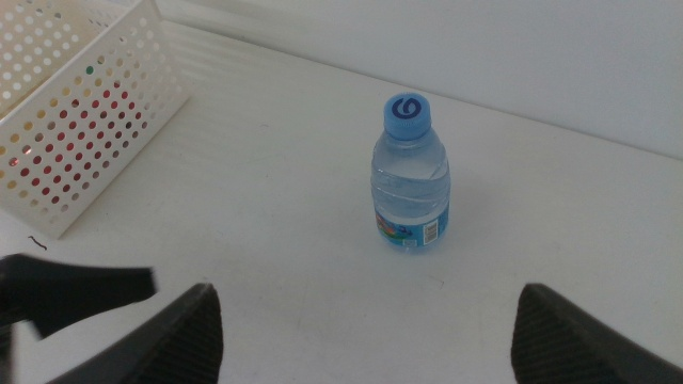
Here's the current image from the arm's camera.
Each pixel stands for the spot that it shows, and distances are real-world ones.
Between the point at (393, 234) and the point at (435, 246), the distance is 0.055m.
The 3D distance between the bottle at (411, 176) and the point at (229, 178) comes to 0.239m.
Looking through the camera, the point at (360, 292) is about 0.423m away.
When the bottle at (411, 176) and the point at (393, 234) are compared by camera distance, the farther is the point at (393, 234).
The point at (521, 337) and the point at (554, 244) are 0.347m apart.
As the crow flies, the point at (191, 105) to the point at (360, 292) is 0.327m.
